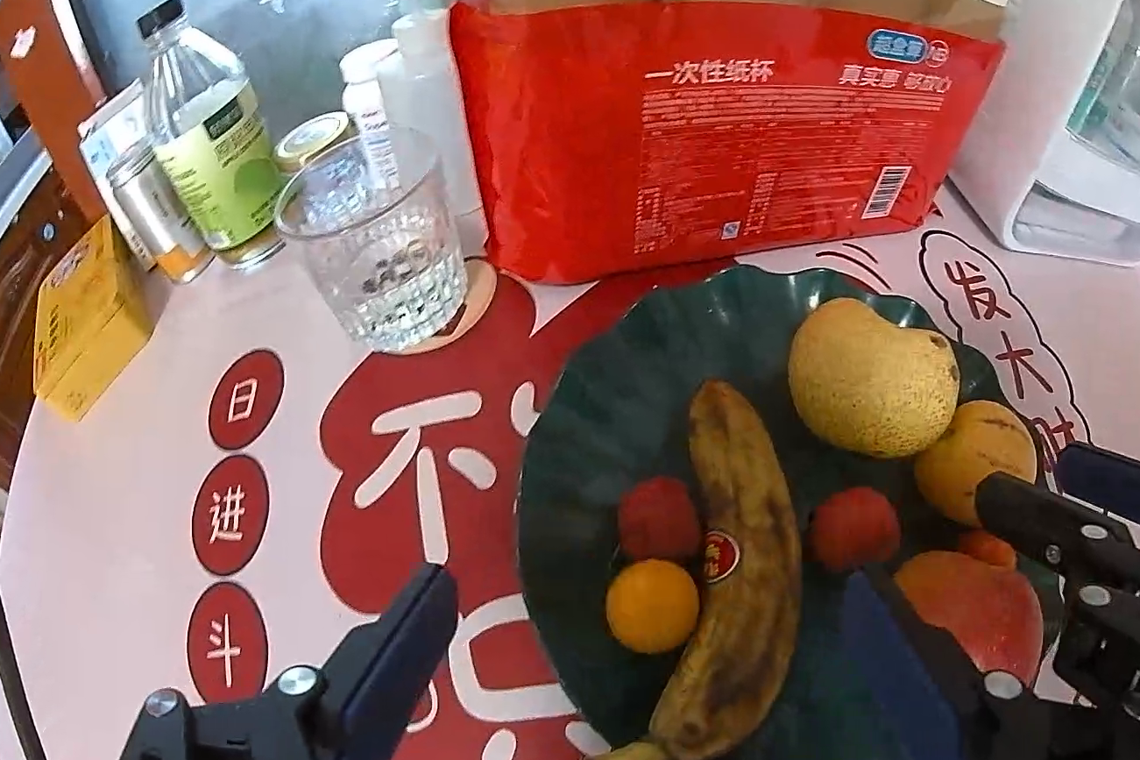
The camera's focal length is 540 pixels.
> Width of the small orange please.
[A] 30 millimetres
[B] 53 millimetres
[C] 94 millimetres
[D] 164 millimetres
A
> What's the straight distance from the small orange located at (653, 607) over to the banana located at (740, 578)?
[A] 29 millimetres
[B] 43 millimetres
A
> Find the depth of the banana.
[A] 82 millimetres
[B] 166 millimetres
B
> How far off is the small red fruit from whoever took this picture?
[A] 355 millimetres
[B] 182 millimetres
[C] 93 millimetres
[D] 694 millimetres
B
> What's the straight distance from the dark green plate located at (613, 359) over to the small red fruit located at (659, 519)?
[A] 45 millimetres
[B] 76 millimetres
B
